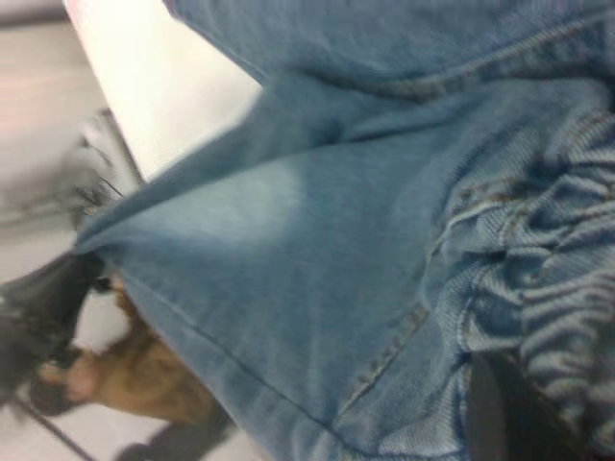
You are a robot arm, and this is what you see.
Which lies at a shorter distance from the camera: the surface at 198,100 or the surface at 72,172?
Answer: the surface at 198,100
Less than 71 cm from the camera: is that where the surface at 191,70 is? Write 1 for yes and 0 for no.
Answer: 1
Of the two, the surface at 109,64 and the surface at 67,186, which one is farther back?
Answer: the surface at 67,186
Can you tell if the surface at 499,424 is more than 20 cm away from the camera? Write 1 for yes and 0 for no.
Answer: 0
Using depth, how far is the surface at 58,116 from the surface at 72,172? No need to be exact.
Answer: 118 cm
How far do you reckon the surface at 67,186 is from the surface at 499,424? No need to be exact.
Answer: 223 cm
